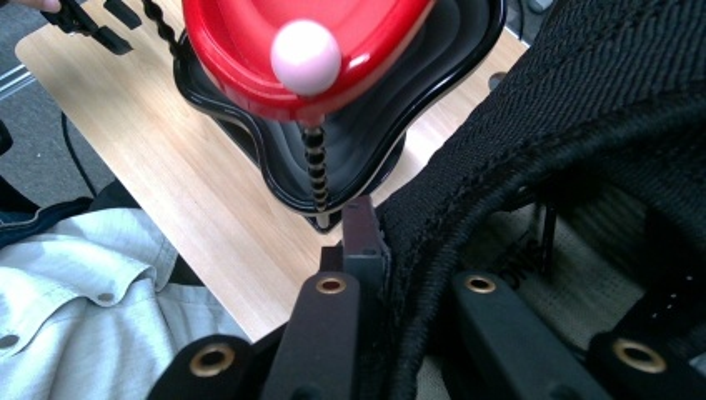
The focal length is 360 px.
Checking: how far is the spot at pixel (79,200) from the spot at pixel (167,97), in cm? approx. 22.9cm
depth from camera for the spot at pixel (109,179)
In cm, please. approx. 113.6cm
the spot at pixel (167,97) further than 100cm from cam no
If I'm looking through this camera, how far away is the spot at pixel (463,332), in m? approx. 0.065m
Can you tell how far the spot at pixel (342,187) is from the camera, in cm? approx. 38.2cm
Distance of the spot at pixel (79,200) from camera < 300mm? no
